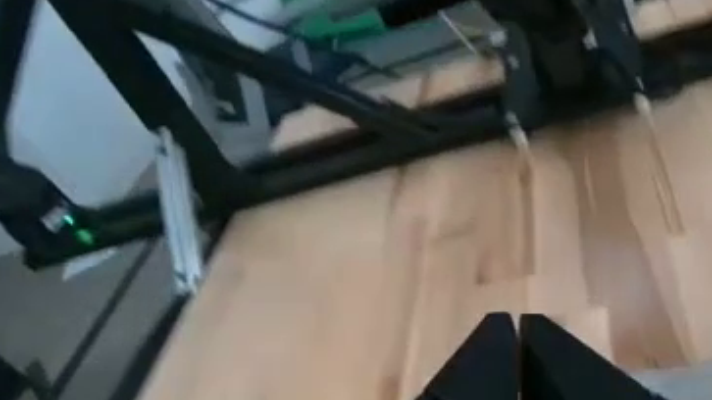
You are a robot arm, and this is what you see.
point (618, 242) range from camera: 400 mm
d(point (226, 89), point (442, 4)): 1390 mm
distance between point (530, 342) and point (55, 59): 3413 mm
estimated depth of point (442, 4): 844 mm
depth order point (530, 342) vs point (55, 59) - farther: Point (55, 59)
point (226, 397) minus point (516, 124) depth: -71 mm
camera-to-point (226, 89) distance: 2133 mm
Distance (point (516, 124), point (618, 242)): 171 mm
